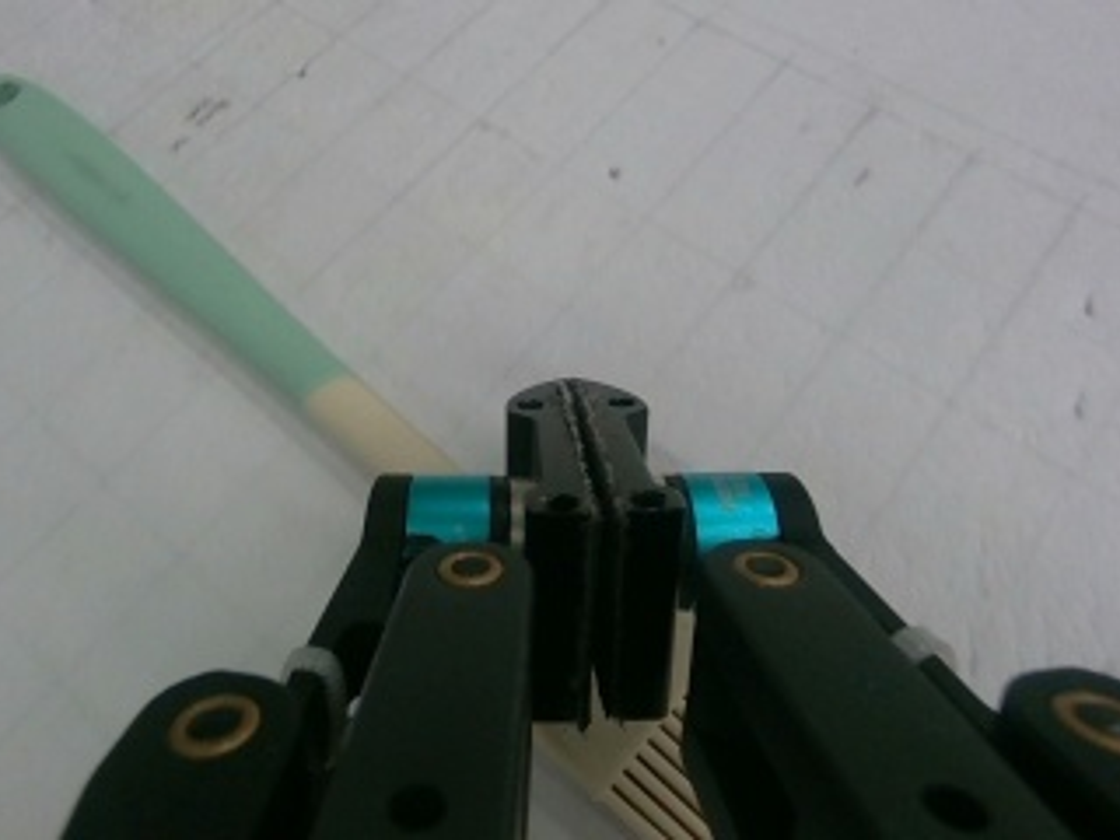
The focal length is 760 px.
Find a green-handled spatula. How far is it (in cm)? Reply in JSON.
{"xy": [159, 229], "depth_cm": 14.3}
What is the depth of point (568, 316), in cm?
13.1
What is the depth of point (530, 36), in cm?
15.8
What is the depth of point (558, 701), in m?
0.075
